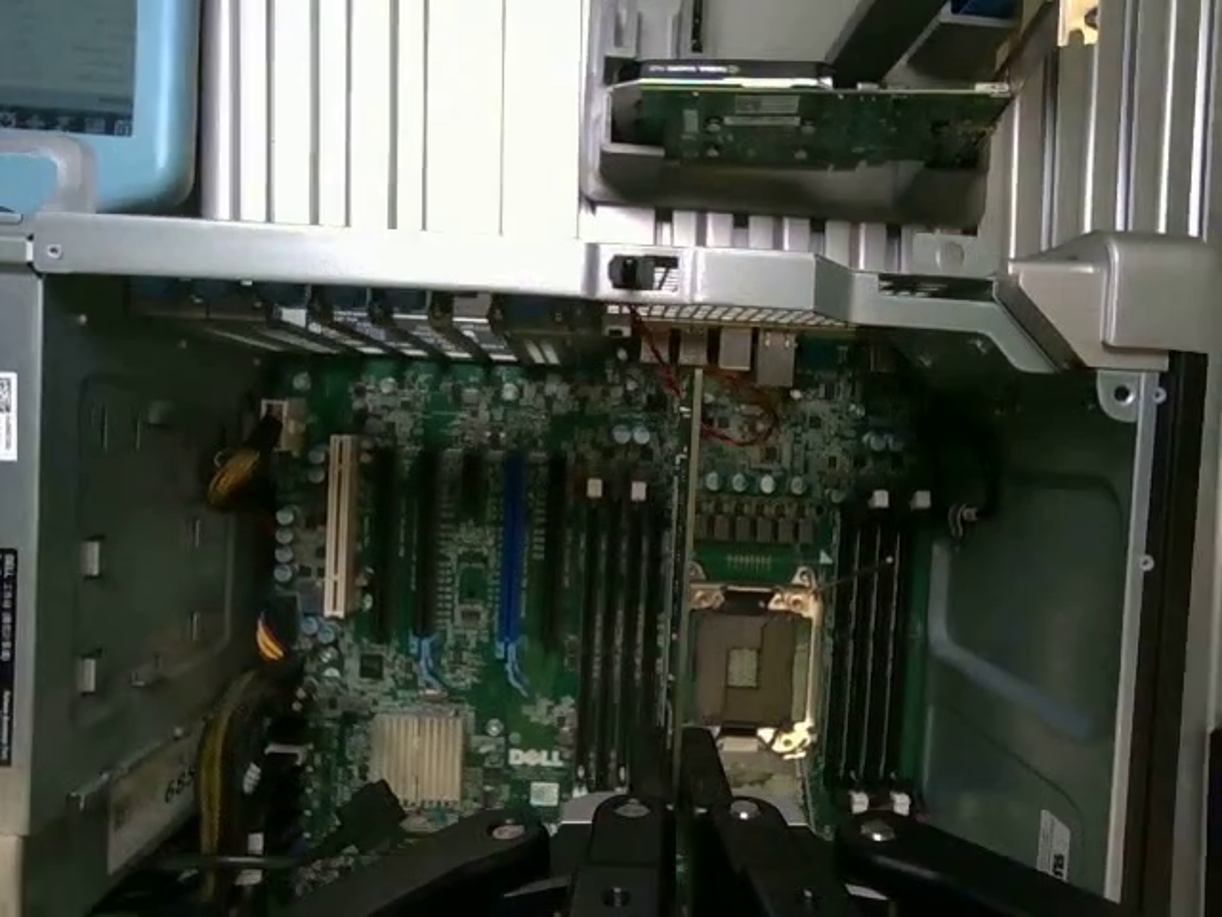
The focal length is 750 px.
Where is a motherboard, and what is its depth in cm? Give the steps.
Pixel: (482, 558)
Edge pixels: (291, 603), (898, 578)
Size in the image = sqrt((898 - 291)**2 + (603 - 578)**2) = 608 px
Physical size ~ 29.8 cm
Depth = focal length * physical size / size in the image = 750 * 29.8 / 608 = 36.8 cm
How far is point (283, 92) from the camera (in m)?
0.377
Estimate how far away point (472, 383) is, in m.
0.366
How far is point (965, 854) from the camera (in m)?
0.095
